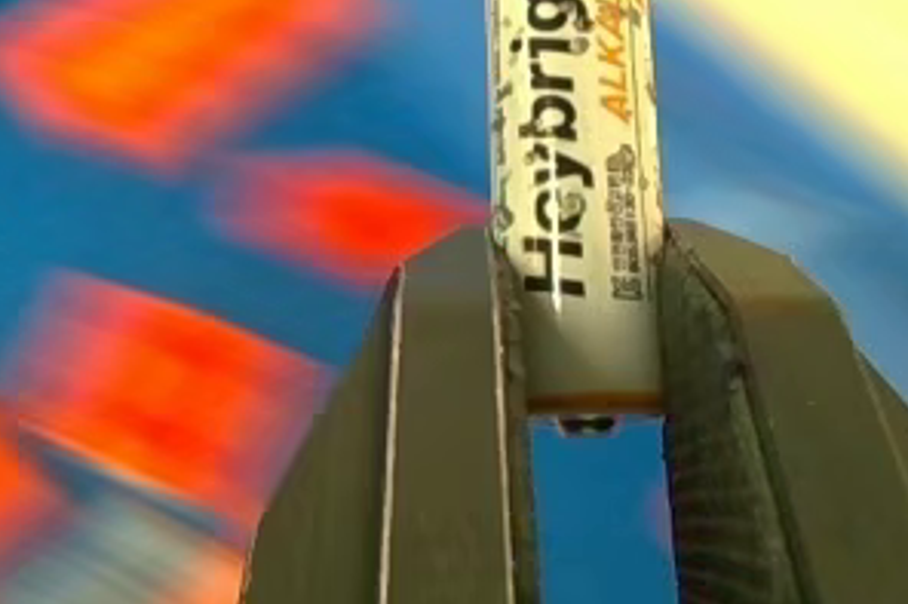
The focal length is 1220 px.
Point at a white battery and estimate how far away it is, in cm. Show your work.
Pixel: (578, 176)
Edges: (493, 143), (656, 140)
Apparent size = √((656 − 493)² + (143 − 140)²) = 163 px
Actual size ≈ 1.3 cm
Distance from the camera = focal length × actual size ÷ apparent size = 1220 × 1.3 ÷ 163 = 9.7 cm
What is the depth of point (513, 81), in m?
0.10
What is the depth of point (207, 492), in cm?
18.4
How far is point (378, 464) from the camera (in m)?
0.07
